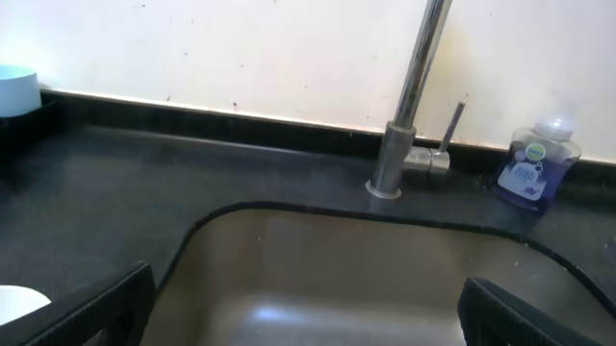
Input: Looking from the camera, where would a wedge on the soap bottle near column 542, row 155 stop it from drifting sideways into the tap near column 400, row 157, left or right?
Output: Left.
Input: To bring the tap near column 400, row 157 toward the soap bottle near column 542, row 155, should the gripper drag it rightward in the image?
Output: Yes.
